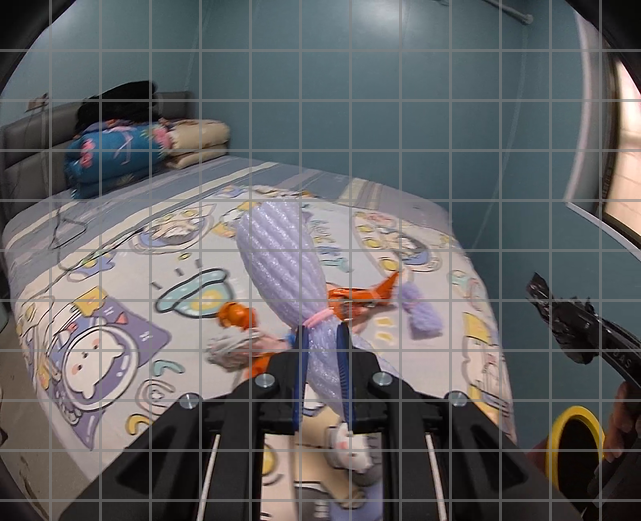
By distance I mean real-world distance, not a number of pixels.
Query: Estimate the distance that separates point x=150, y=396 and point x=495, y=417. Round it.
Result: 49 centimetres.
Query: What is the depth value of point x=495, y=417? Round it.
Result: 26 centimetres.
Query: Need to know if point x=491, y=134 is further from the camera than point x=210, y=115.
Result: No.
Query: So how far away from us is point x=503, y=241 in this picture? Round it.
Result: 110 centimetres.
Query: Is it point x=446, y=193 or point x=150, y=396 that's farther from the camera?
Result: Point x=446, y=193.
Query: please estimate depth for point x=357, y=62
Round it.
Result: 119 centimetres.
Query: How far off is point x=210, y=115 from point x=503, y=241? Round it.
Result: 241 centimetres.
